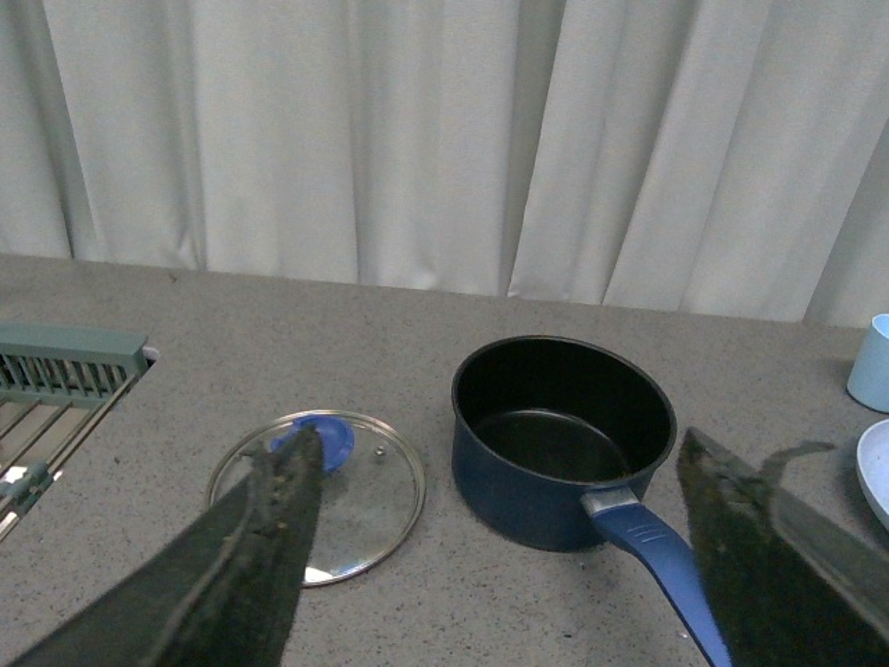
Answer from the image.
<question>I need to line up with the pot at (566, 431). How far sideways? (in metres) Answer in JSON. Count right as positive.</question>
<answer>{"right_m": 0.102}</answer>
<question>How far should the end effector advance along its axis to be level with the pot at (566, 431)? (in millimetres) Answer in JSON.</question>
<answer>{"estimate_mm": 322}</answer>
